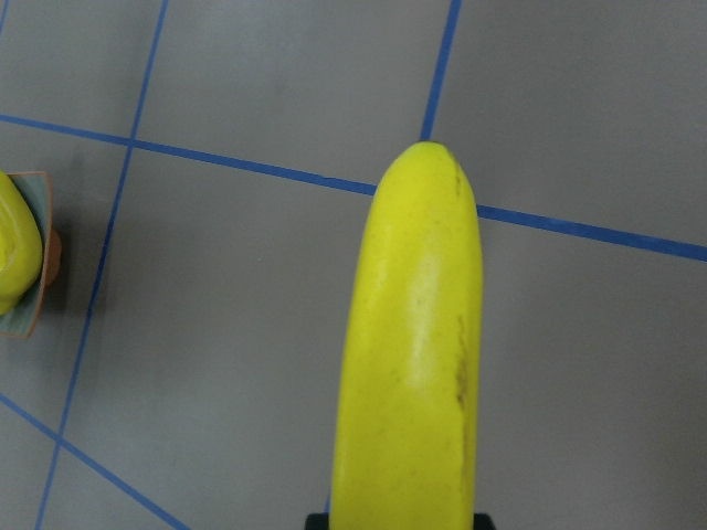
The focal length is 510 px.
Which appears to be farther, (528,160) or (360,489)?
(528,160)

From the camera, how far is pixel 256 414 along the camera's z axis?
20.63 inches

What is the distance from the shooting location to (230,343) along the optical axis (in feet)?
1.803

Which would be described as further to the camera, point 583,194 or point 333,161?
point 333,161

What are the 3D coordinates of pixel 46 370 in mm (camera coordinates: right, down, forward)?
(-423, 148, 701)

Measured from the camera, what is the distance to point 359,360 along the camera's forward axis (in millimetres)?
134

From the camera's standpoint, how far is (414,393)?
124 mm

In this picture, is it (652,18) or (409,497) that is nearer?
(409,497)

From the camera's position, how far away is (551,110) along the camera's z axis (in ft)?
1.352

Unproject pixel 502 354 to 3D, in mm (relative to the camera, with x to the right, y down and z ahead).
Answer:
(120, 74, 412)

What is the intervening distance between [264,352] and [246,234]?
0.422 feet

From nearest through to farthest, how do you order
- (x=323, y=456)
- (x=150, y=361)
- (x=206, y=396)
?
(x=323, y=456) < (x=206, y=396) < (x=150, y=361)

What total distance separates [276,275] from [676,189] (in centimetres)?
35.8

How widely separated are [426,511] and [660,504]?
0.323m

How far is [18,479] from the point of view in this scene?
710mm

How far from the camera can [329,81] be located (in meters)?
0.519

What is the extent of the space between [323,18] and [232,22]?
0.128m

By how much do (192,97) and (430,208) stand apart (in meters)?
0.545

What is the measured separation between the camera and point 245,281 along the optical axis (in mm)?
548

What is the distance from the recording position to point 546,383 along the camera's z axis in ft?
1.293

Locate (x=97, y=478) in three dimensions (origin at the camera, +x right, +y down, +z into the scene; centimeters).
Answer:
(-31.8, 26.8, 63.1)

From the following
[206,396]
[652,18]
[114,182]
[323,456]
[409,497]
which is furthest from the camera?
[114,182]

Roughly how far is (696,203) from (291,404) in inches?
15.10
